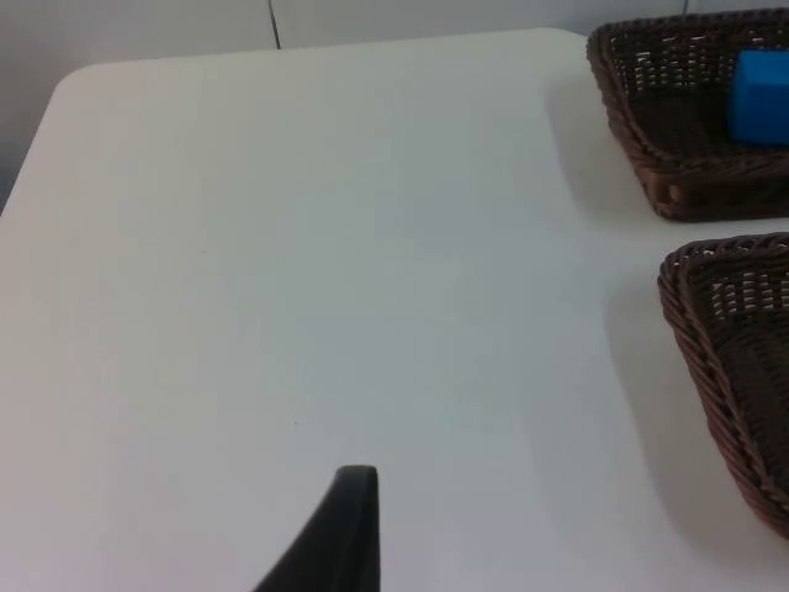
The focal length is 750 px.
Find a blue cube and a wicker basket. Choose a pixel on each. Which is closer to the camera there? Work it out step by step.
Blue cube: pixel (760, 85), depth ≈ 54.7 cm
Wicker basket: pixel (663, 70), depth ≈ 62.2 cm
Comparison: 54.7 < 62.2
Closer: blue cube
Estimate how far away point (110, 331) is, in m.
0.523
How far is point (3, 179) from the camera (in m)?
0.816
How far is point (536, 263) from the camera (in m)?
0.542
